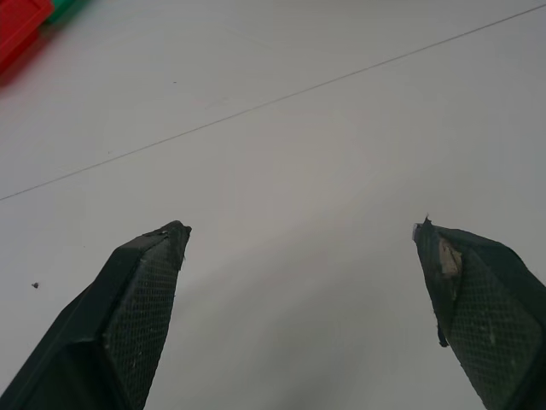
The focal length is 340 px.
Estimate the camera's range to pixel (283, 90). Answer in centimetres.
Roughly 26.7 cm.
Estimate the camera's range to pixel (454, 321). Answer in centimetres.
Roughly 7.9 cm.
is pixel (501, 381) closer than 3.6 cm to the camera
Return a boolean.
False
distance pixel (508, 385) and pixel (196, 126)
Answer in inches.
Roughly 9.6 in.
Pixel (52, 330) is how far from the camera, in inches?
Roughly 2.3 in.
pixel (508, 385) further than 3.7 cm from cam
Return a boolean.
True
